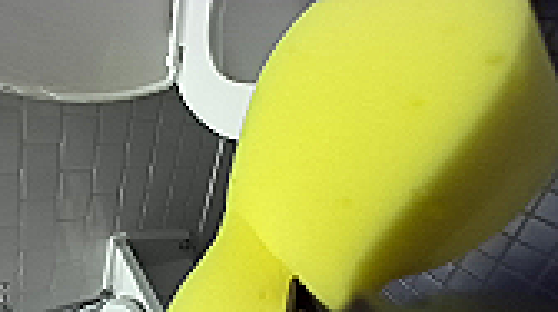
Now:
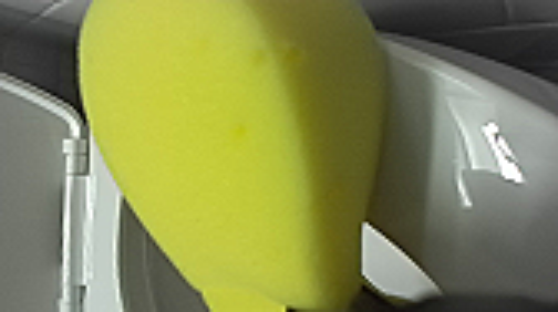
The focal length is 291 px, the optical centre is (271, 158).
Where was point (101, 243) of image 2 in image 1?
[199, 20]
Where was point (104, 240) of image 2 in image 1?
[202, 17]
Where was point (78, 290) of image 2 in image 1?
[181, 53]
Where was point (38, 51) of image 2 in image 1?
out of view
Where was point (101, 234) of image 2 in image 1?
[200, 13]
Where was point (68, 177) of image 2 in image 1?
out of view
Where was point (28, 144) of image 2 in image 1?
out of view
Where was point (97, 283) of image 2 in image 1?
[195, 47]
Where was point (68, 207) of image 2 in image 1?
out of view
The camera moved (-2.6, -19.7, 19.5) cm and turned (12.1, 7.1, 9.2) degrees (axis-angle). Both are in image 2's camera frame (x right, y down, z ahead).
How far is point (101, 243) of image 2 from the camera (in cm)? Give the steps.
Match in image 1: (199, 20)
Lens distortion: small
Without the rotation = (199, 20) rotated by (-12.1, -7.1, -9.2) degrees = (150, 100)
Disparity in y = 100 - 243 = -143 px
Pixels from centre = 100 - 158 = -58 px
Depth = (focal length * move down - pixels from centre * move ahead) / disparity = (291 * (-19.7) - (-58) * 19.5) / (-143) = (-5732.7 - (-1131)) / (-143) = -4601.7 / (-143) = 32.2 cm
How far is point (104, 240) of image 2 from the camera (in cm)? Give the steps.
Match in image 1: (202, 17)
Lens distortion: small
Without the rotation = (202, 17) rotated by (-12.1, -7.1, -9.2) degrees = (153, 97)
Disparity in y = 97 - 240 = -143 px
Pixels from centre = 97 - 158 = -61 px
Depth = (focal length * move down - pixels from centre * move ahead) / disparity = (291 * (-19.7) - (-61) * 19.5) / (-143) = (-5732.7 - (-1189.5)) / (-143) = -4543.2 / (-143) = 31.8 cm
